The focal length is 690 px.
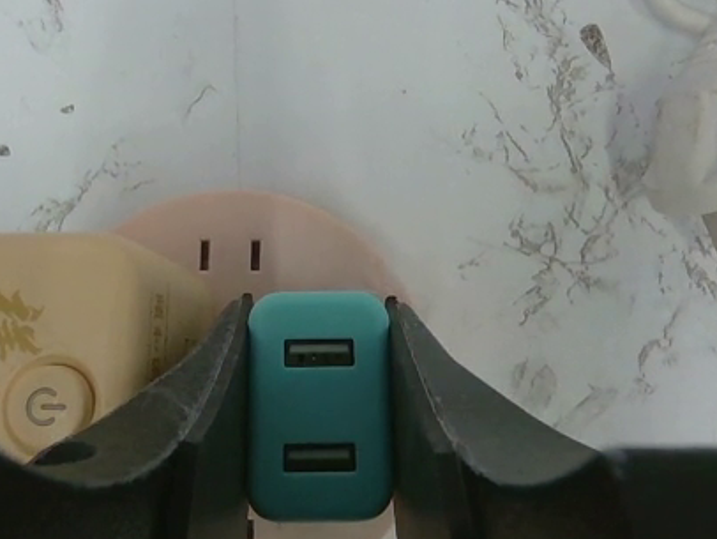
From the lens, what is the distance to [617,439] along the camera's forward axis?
19.7 centimetres

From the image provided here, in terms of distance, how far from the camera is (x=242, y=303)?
0.468 feet

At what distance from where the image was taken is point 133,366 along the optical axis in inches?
4.44

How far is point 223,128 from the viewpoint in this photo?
0.21 meters

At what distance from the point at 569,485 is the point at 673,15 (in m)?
0.20

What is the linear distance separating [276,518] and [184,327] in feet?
0.15

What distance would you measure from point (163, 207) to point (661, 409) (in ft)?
0.48

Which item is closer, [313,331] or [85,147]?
[313,331]

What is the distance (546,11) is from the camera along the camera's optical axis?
21.5cm

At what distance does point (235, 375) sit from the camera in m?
0.11

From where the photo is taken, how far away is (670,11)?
20.6 cm

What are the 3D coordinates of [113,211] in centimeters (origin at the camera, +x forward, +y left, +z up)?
(20.1, 7.2, 1.7)

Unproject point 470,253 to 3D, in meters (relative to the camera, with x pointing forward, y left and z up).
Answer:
(0.203, -0.032, 0.005)

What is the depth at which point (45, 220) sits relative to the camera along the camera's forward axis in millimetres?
200

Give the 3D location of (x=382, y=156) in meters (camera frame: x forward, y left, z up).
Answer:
(0.206, -0.007, 0.034)

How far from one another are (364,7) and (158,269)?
4.96 inches

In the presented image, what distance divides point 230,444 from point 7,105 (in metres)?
0.16

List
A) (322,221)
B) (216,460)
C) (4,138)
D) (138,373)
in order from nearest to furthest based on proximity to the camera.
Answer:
(216,460) → (138,373) → (322,221) → (4,138)

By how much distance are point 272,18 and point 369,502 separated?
6.07 inches

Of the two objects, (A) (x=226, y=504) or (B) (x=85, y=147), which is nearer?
(A) (x=226, y=504)

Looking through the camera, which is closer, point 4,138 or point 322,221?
point 322,221

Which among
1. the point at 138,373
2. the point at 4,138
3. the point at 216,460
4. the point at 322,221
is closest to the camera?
the point at 216,460

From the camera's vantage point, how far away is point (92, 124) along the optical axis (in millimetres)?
204
